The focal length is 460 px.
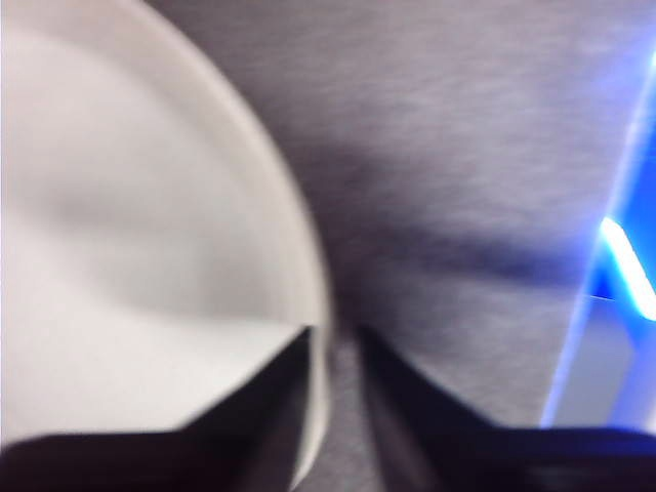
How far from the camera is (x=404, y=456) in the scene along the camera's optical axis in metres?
0.083

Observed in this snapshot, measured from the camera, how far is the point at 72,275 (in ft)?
0.542

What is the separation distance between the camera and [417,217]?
133 millimetres

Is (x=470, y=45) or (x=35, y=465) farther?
(x=470, y=45)

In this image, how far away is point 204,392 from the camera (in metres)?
0.163

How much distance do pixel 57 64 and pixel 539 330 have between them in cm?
16.2

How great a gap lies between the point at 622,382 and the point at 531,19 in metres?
0.108

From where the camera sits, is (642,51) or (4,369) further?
(4,369)

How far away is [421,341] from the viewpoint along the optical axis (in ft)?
0.479

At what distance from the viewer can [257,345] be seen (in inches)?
5.99

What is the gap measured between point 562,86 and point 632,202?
1.45 inches

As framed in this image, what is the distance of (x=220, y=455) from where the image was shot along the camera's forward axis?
0.198ft

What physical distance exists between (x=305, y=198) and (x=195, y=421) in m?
0.074

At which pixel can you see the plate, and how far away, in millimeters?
(134, 205), 150 millimeters

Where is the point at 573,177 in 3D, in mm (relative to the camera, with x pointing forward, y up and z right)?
(118, 17, 60)

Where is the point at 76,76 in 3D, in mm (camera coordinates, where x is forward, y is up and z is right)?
(140, 51, -77)

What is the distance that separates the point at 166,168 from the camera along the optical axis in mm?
142

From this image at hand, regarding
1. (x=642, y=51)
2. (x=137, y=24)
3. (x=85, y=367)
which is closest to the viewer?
(x=642, y=51)
